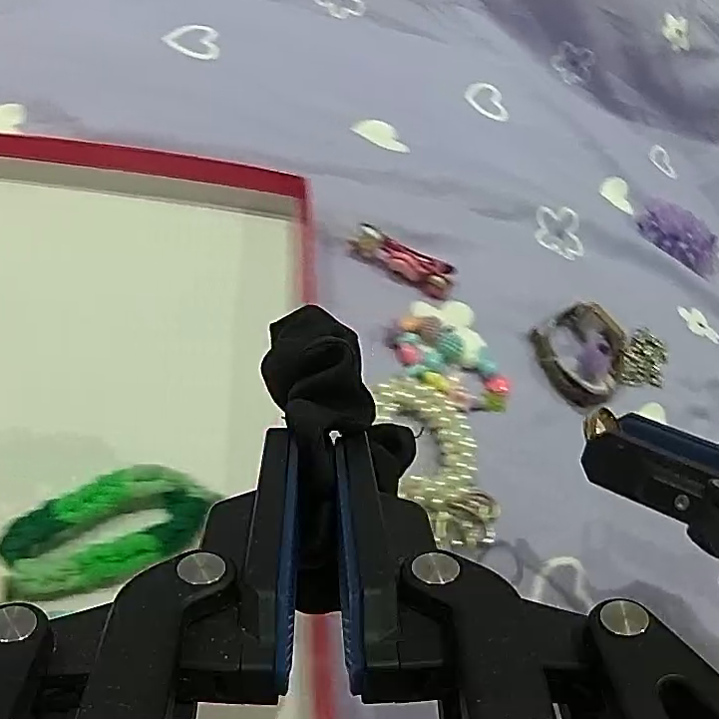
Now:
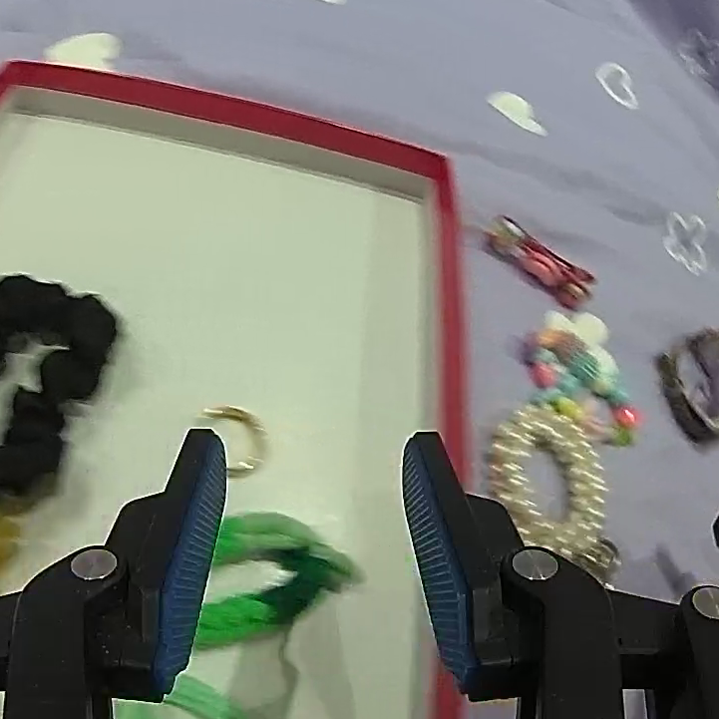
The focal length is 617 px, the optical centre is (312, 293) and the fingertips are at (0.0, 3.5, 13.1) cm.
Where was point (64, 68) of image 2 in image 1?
out of view
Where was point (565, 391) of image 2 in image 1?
[431, 366]
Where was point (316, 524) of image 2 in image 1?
[196, 477]
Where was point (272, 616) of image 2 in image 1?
[158, 546]
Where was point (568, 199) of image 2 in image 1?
[431, 205]
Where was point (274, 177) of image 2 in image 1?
[157, 211]
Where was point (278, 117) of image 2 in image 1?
[160, 159]
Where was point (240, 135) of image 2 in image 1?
[129, 177]
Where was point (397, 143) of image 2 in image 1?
[261, 169]
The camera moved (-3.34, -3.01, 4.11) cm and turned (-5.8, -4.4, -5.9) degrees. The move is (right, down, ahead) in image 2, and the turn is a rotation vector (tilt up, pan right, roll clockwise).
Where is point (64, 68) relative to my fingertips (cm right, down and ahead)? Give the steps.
In image 1: out of view, so can't triangulate
Estimated depth ≈ 25.0 cm
Right of the camera ≈ -11.2 cm
Down from the camera ≈ -10.2 cm
From the fingertips = (right, down, depth) - fingertips = (-11.2, -10.2, 25.0) - (0.0, 3.5, 13.1) = (-11.2, -13.7, 11.9) cm
Between the fingers? no
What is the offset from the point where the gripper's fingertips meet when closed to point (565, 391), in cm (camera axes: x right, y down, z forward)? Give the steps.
In image 1: (431, 366)
Lens distortion: too large to triangulate
Estimated depth ≈ 25.2 cm
Right of the camera ≈ 11.1 cm
Down from the camera ≈ 4.3 cm
From the fingertips = (right, down, depth) - fingertips = (11.1, 4.3, 25.2) - (0.0, 3.5, 13.1) = (11.1, 0.8, 12.1) cm
Between the fingers? no
